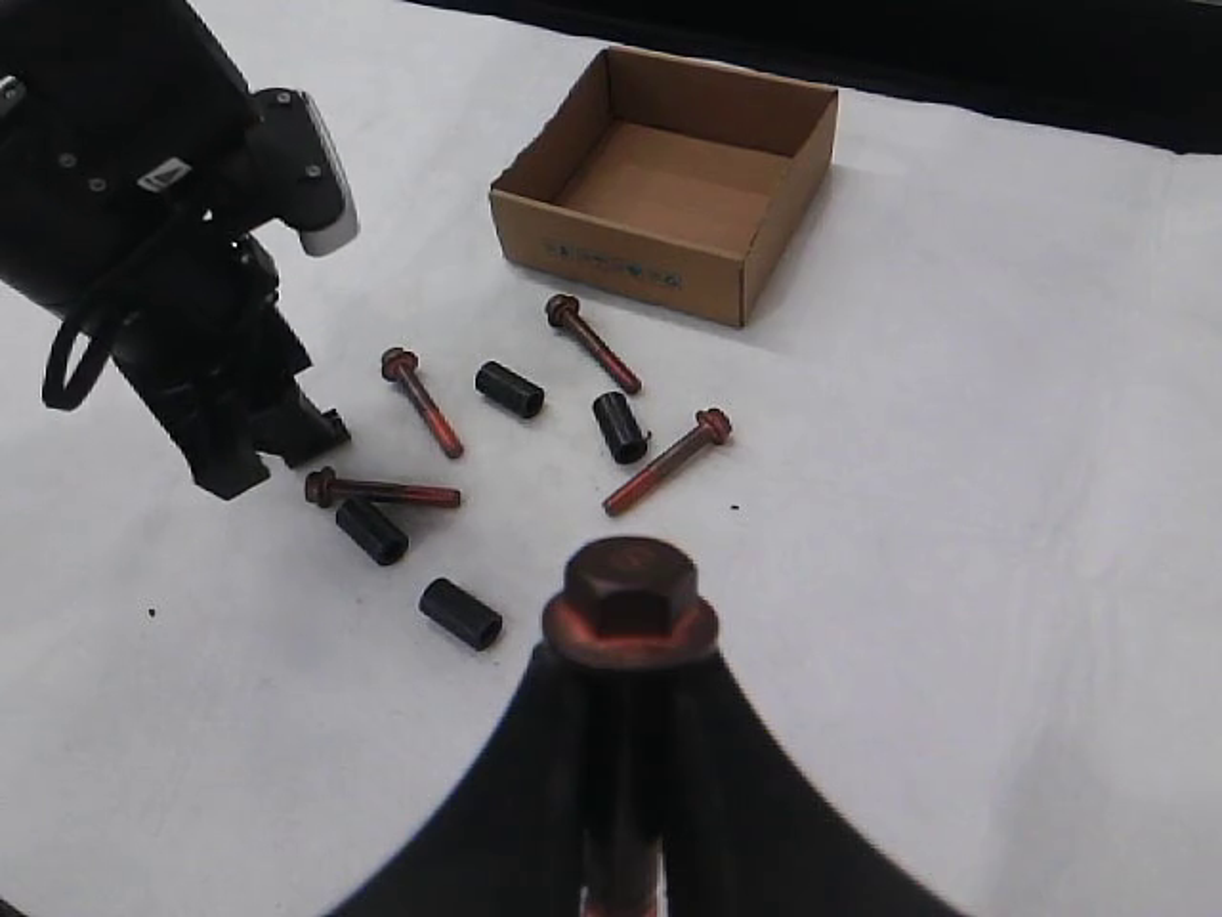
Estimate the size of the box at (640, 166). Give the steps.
Physical span: about 15.5 cm
Opposite edges: (538, 137), (802, 213)
Apparent span = sqrt((802 - 538)^2 + (213 - 137)^2) = 275 px
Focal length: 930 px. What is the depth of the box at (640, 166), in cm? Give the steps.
Depth = focal length * physical span / apparent span = 930 * 15.5 / 275 = 52.4 cm
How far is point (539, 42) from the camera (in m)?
0.653
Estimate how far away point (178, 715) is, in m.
0.399
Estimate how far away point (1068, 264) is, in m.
0.493
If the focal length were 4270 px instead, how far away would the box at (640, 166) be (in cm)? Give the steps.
Depth = focal length * physical span / apparent span = 4270 * 15.5 / 275 = 240.7 cm
